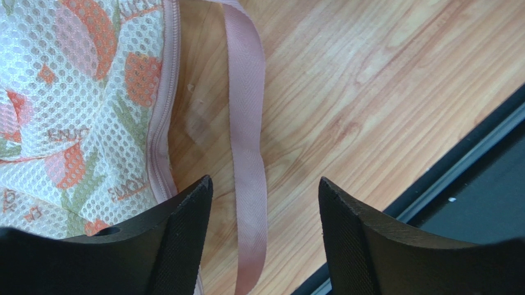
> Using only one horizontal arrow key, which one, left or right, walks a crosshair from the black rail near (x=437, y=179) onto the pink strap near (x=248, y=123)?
Left.
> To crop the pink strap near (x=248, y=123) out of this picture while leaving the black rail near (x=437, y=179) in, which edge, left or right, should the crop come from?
Left.
